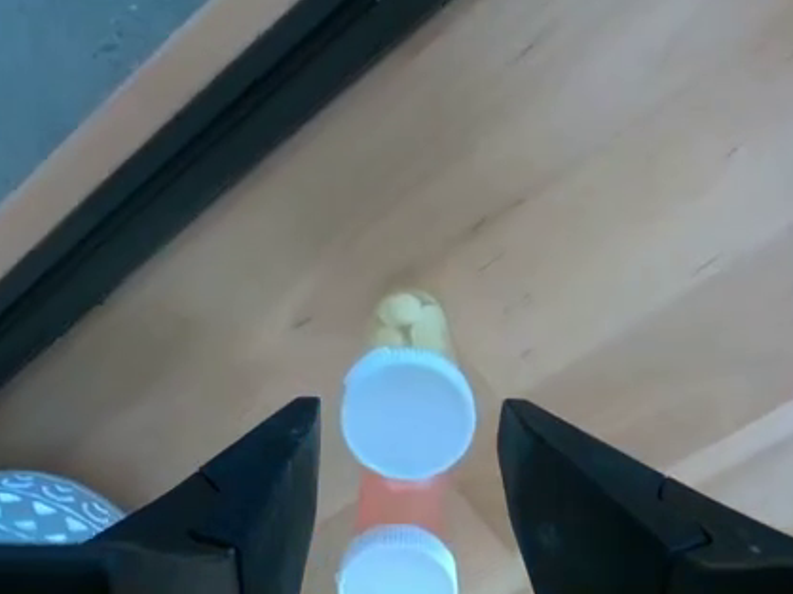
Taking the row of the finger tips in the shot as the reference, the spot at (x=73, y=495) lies below it.
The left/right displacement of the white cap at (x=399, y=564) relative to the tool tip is 0.1 cm left.
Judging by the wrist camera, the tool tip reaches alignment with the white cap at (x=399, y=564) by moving down.
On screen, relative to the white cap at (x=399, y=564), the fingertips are higher.
